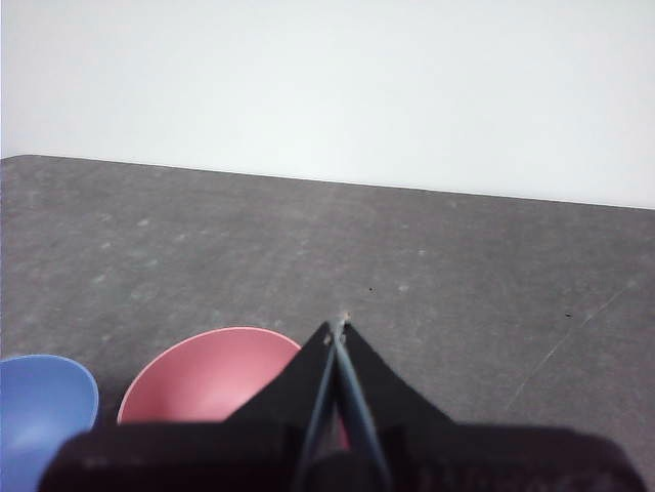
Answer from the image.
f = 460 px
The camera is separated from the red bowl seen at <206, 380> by 41 centimetres.
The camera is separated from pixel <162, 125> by 85 centimetres.
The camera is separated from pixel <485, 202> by 76 centimetres.
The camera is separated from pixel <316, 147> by 81 centimetres.
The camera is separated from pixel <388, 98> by 74 centimetres.
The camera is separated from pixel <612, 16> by 61 centimetres.
